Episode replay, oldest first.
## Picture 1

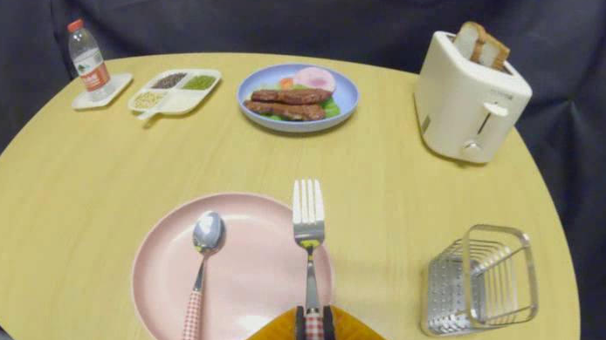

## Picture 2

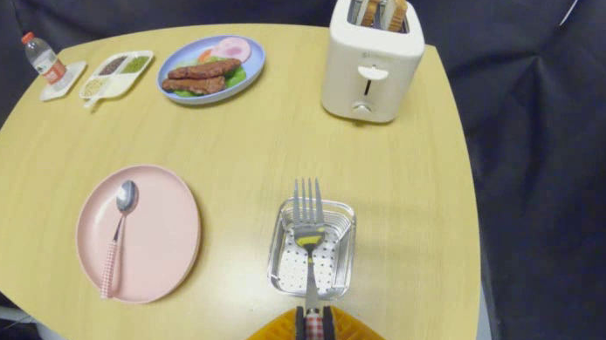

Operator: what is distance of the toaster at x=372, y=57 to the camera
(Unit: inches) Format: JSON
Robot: {"answer_in": 12.0}
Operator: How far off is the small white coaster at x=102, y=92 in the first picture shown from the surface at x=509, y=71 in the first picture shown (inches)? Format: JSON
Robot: {"answer_in": 28.9}
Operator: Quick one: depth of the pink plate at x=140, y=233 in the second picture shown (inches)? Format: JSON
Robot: {"answer_in": 12.9}
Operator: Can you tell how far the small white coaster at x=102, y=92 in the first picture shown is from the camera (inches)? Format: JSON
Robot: {"answer_in": 17.8}
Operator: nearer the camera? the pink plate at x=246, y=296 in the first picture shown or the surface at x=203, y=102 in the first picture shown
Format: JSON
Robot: {"answer": "pink plate at x=246, y=296 in the first picture shown"}
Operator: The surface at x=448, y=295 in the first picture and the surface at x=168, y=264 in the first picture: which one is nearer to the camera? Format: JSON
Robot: {"answer": "surface at x=448, y=295 in the first picture"}
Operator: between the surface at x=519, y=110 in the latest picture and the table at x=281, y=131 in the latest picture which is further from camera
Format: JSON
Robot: {"answer": "surface at x=519, y=110 in the latest picture"}
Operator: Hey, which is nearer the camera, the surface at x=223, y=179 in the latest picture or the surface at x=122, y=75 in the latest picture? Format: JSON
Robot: {"answer": "surface at x=223, y=179 in the latest picture"}
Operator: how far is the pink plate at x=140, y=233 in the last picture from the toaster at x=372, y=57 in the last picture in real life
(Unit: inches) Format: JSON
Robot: {"answer_in": 15.5}
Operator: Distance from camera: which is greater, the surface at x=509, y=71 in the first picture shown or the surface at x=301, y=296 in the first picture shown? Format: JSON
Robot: {"answer": "surface at x=509, y=71 in the first picture shown"}
